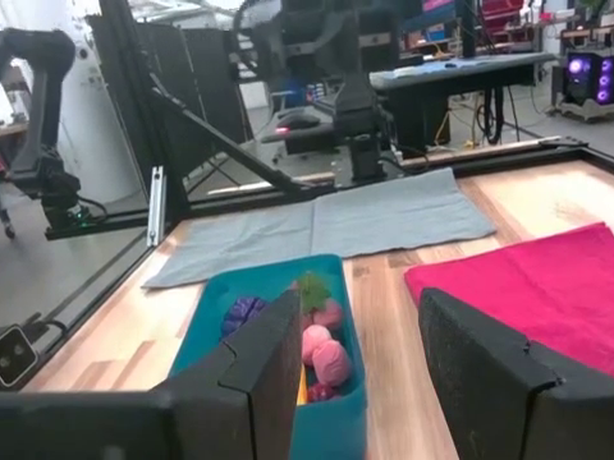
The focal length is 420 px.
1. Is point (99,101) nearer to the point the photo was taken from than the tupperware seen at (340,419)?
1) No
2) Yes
1)
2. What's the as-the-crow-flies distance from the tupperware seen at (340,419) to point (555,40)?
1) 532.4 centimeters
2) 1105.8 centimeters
1)
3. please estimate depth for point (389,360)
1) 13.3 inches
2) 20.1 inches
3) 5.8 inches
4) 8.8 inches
1)
